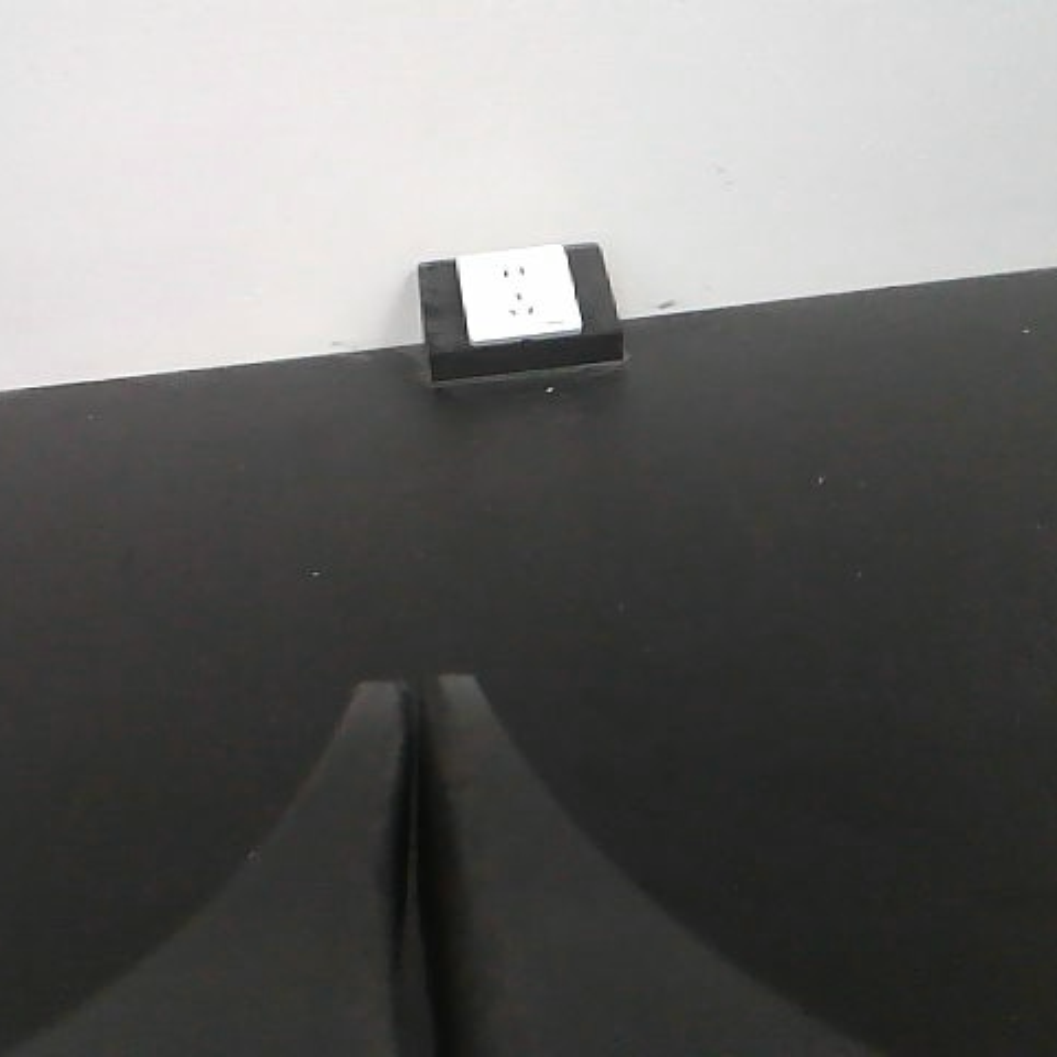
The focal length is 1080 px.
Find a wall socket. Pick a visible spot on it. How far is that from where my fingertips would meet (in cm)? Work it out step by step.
Where the fingertips would meet: at (414, 748), depth: about 12.0 cm
Wall socket: at (518, 291), depth: about 82.4 cm
Ahead = object depth - fingertip depth = 82.4 - 12.0 = 70.4 cm
Right of the fingertips: about 8.0 cm
Down from the fingertips: about -17.2 cm
Distance = sqrt(ahead^2 + right^2 + down^2) = sqrt(70.4^2 + 8.0^2 + (-17.2)^2) = 72.9 cm
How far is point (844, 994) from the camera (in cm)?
33.5
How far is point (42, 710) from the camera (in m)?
0.503
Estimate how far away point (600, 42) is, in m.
0.797
